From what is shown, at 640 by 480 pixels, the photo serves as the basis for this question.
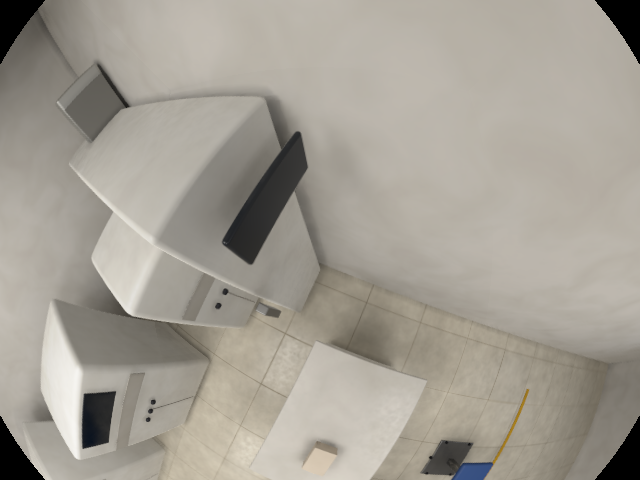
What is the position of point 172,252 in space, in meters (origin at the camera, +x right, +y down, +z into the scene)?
(-0.350, 0.030, 0.441)

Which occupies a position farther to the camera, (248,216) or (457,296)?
(457,296)

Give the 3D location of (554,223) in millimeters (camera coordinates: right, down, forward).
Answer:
(795, -56, 437)

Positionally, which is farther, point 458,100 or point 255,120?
point 255,120

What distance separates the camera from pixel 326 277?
85.99 inches

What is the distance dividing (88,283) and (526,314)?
404.2cm

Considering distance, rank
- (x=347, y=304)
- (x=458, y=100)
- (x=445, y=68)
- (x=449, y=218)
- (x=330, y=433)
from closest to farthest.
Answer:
1. (x=445, y=68)
2. (x=458, y=100)
3. (x=449, y=218)
4. (x=330, y=433)
5. (x=347, y=304)

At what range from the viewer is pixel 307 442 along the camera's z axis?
3.280 ft

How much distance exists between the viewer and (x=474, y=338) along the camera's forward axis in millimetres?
1756

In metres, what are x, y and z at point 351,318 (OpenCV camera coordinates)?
(0.302, 0.753, 2.004)

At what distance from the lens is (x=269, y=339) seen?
1.99 meters

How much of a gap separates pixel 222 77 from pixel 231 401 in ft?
8.53

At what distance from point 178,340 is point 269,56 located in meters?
2.54

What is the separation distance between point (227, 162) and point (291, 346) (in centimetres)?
188.9

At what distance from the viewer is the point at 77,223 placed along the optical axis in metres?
1.13

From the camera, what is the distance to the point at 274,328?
6.645ft

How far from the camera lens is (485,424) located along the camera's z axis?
1.31m

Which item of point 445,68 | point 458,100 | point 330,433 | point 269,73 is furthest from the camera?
point 330,433

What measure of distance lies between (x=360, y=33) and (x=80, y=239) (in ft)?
8.43

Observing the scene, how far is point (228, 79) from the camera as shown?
0.56 m

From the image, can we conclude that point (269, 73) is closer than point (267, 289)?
Yes

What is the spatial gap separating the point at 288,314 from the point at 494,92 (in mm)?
2180

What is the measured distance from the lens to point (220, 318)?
1.54 meters
